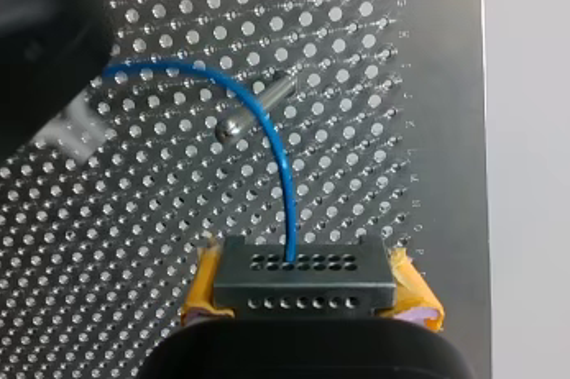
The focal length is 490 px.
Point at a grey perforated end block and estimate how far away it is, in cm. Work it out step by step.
Position in the image: (337, 283)
Edges: (216, 277), (391, 277)
Size in the image = 391 - 216 = 175 px
True size ≈ 4.0 cm
Depth = focal length * true size / size in the image = 490 * 4.0 / 175 = 11.2 cm
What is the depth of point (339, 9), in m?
0.327
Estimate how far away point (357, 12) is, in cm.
32.6
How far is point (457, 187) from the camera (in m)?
0.357
